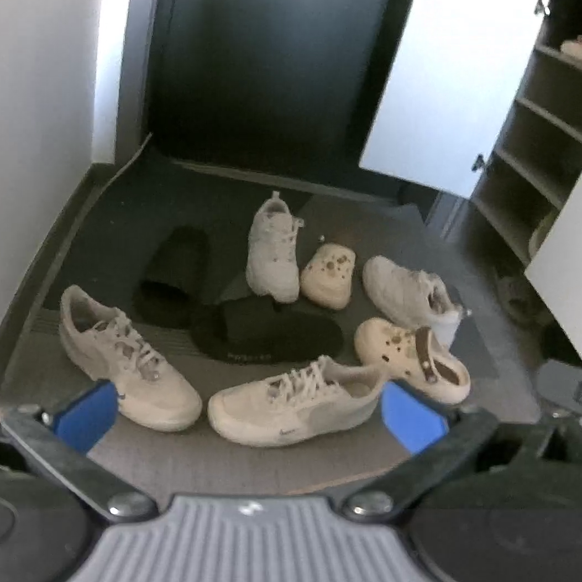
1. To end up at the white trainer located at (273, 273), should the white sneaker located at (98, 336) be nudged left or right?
right
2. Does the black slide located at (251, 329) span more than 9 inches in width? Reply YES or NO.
NO
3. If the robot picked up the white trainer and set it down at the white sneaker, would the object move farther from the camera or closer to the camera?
closer
